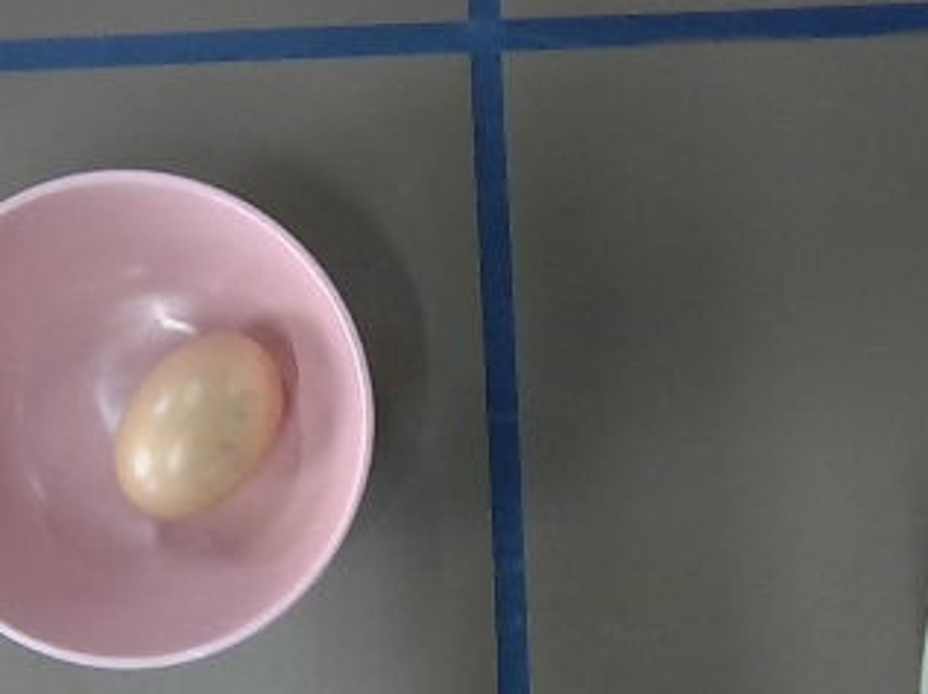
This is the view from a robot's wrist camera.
**Question:** Judging by the image, how wide do you think the egg is? A rough figure will do.
**Answer:** 4 cm

**Question:** Estimate the physical length of the egg from the picture. A rough figure will do.
**Answer:** 6 cm

**Question:** How far from the camera would you say the egg is? A rough figure will do.
**Answer:** 39 cm

